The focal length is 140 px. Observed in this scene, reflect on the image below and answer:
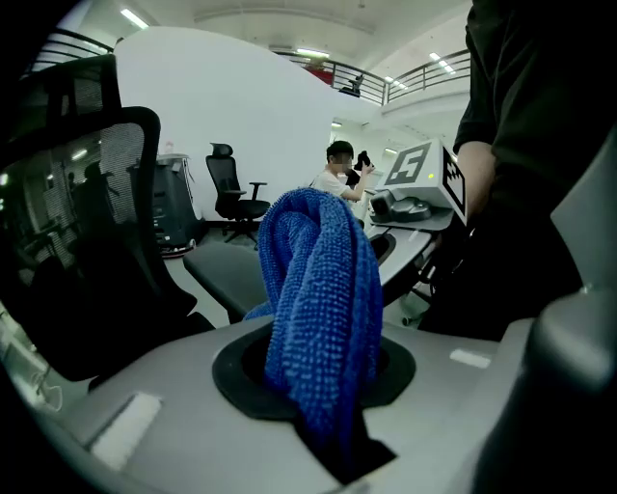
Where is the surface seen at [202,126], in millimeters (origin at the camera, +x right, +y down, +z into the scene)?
(-1293, -1401, 1233)

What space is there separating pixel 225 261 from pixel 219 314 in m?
1.043

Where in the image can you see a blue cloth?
(324, 310)

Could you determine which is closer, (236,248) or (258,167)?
(236,248)

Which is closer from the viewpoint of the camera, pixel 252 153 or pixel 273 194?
pixel 252 153

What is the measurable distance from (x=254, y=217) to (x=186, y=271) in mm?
891

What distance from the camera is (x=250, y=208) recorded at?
5.038 ft

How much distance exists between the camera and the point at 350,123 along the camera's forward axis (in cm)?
372.0

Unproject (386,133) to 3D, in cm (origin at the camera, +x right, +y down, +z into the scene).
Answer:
(271.4, -388.2, 410.1)

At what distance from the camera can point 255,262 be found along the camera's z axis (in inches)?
7.67

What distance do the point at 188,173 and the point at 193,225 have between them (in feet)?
2.007

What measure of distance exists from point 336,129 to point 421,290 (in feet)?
15.473

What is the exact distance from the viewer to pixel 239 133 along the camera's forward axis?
1.418 meters

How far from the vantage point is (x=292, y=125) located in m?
1.527

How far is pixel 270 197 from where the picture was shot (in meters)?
1.941

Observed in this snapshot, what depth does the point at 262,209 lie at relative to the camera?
5.178 feet

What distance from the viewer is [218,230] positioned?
1937mm
